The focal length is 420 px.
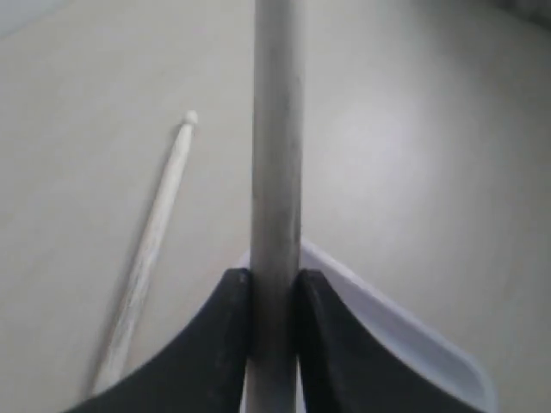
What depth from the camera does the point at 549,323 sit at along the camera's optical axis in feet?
1.057

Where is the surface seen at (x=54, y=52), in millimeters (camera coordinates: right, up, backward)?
(-202, 124, -394)

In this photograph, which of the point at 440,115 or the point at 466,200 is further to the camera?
the point at 440,115

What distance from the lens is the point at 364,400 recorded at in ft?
0.201

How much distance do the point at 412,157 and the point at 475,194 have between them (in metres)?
0.063

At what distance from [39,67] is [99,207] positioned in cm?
16.1

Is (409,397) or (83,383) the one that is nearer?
(409,397)

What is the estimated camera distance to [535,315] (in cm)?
32.4

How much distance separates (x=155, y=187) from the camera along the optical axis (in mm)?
331

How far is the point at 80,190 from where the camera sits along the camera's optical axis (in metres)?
0.318

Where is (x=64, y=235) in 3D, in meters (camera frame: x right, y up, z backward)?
(-0.145, -0.033, -0.296)

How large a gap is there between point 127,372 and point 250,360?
0.588ft

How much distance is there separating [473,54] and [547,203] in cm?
21.0

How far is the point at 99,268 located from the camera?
0.941 ft

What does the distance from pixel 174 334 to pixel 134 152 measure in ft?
0.496

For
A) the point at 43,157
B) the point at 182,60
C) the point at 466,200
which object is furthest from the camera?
the point at 182,60

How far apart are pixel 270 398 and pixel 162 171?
0.259m

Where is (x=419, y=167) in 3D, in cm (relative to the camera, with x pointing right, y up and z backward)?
(13.4, 1.8, -39.1)

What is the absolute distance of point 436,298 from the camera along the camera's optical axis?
31.7 centimetres

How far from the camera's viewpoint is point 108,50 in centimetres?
40.8

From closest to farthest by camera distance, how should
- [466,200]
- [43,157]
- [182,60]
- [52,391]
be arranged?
[52,391] → [43,157] → [466,200] → [182,60]

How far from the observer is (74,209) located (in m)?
0.308

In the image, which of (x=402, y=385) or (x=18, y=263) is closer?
(x=402, y=385)
